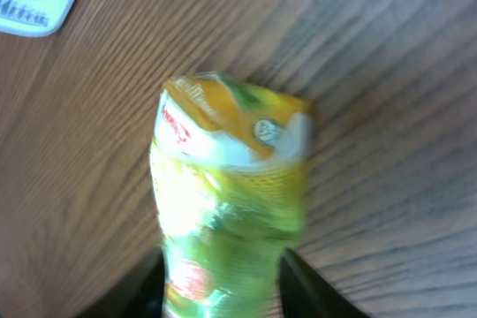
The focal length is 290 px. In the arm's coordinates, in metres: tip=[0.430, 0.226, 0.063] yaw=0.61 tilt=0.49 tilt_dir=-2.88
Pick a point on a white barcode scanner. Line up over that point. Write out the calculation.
White barcode scanner: pixel (26, 18)
Spot straight below the gripper: (245, 232)
Gap right in the image ≈ -0.161 m
Gap up in the image ≈ 0.096 m
Image right, in the arm's axes = (cos(yaw), sin(yaw)) = (cos(0.61), sin(0.61)) = (0.820, 0.573)
Image up, in the arm's axes = (-sin(yaw), cos(yaw)) = (-0.573, 0.820)
Move = gap right × image right + gap up × image up = -0.161 × (0.820, 0.573) + 0.096 × (-0.573, 0.820) = (-0.187, -0.014) m
Goal = tip + move = (0.430, 0.226) + (-0.187, -0.014) = (0.243, 0.212) m
Distance to move = √((-0.187)² + (-0.014)²) = 0.188 m
Lined up already (within 0.02 m)? 0.188 ≥ 0.02, so no
